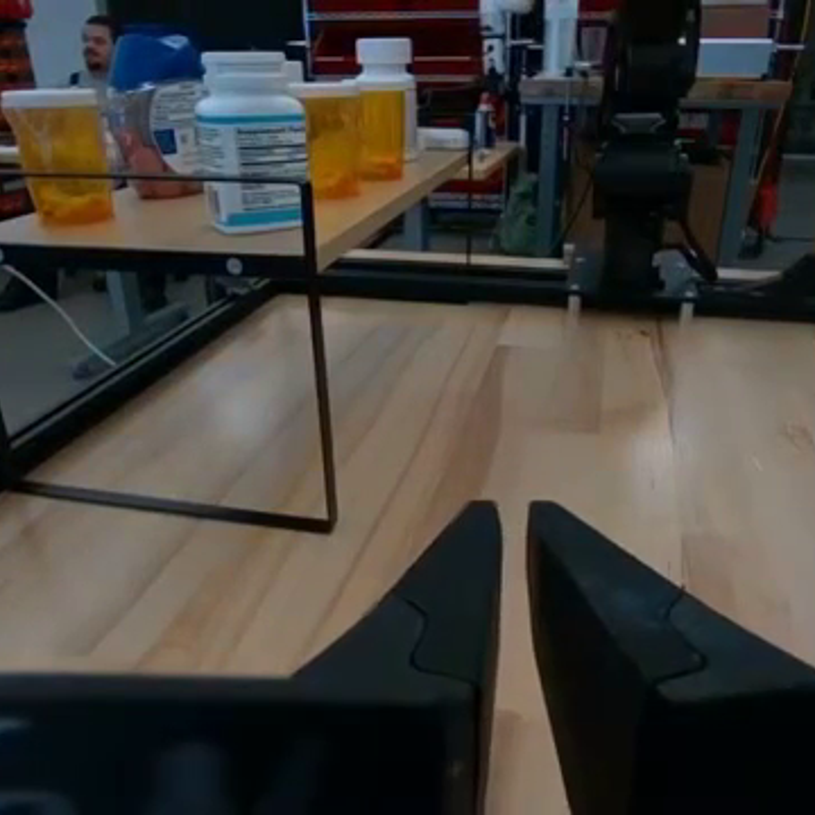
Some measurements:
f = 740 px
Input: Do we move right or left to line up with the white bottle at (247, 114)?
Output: Left
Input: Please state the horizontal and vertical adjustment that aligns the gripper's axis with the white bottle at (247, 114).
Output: 0.109 meters to the left, then 0.071 meters up
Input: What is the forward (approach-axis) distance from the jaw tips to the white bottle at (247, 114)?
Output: Approx. 0.275 meters
